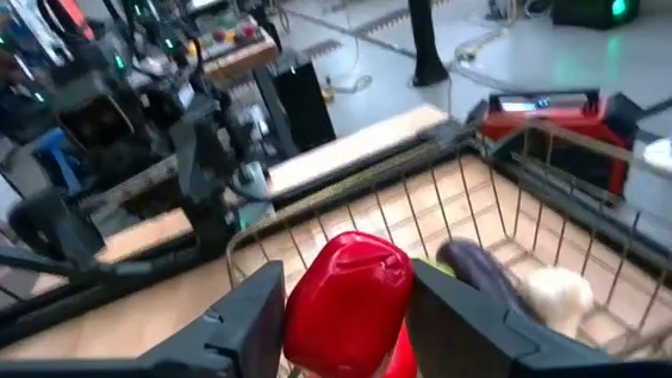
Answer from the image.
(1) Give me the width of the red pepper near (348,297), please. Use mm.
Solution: About 27 mm
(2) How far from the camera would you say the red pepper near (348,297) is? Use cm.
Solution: About 9 cm
